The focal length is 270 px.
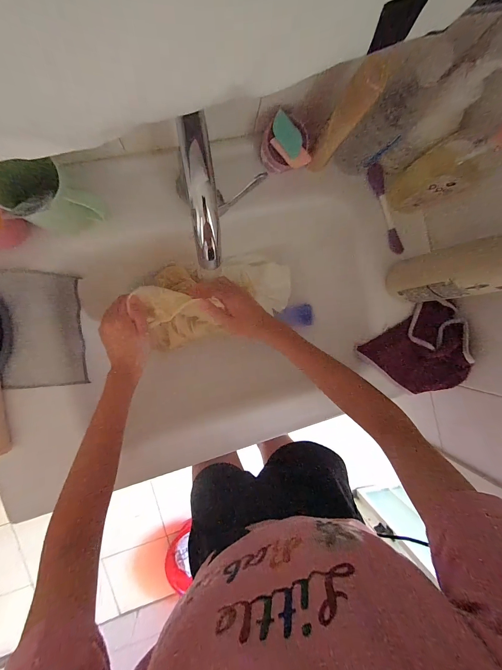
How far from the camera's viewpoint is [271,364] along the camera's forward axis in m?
0.60

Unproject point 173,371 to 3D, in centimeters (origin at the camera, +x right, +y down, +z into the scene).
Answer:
(-16.5, 7.8, 56.6)

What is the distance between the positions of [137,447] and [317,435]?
1.20m

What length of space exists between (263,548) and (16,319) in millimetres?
454

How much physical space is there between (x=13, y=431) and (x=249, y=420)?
1.347ft

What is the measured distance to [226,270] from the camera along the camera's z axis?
0.55m

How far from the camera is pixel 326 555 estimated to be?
26.2 cm

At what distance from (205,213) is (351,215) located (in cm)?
37.0

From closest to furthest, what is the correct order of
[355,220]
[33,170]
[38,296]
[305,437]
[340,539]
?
[340,539] → [33,170] → [38,296] → [355,220] → [305,437]

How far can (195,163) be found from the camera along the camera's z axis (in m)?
0.20

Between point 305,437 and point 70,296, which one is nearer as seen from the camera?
point 70,296

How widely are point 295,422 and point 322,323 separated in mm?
225

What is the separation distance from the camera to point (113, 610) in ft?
3.92

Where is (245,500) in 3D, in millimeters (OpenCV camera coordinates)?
(-11, 330, 529)

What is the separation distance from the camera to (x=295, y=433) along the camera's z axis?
1.49m

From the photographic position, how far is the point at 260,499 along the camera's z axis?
1.730 feet

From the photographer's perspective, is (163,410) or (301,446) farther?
(301,446)

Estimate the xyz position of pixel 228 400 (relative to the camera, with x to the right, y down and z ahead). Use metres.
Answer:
(-0.051, 0.149, 0.602)

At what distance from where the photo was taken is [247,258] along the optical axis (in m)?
0.54

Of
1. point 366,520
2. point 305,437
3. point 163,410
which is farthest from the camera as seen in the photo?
point 305,437

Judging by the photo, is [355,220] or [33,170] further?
[355,220]

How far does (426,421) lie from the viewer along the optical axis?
63.2 centimetres

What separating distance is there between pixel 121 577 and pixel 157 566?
186 mm
